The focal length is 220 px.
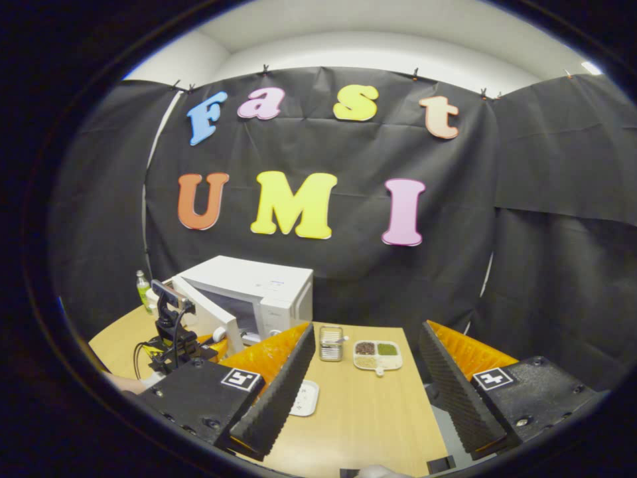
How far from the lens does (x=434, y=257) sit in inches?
31.11

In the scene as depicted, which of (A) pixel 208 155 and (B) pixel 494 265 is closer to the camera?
(B) pixel 494 265

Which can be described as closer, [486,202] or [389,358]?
[389,358]

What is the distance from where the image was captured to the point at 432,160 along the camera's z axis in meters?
0.737

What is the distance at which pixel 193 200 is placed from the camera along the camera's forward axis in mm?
884

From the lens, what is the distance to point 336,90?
2.557 feet

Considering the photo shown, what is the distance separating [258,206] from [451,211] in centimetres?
83.5

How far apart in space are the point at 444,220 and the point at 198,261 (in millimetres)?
1168

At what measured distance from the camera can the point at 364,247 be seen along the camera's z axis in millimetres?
847

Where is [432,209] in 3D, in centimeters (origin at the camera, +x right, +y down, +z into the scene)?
(46.4, -14.3, 76.7)

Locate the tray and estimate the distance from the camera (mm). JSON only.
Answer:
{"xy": [304, 398], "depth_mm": 393}

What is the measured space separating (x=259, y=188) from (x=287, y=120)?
381 mm

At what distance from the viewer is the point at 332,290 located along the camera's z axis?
894 mm

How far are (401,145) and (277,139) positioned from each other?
0.547 m

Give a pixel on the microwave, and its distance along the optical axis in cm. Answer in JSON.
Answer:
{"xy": [266, 292], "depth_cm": 56.6}

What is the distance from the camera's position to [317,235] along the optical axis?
2.906 feet

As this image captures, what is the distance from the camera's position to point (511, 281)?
0.560 m

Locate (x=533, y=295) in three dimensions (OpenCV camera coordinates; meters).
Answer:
(0.747, 0.230, 0.427)

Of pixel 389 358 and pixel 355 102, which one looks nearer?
pixel 389 358
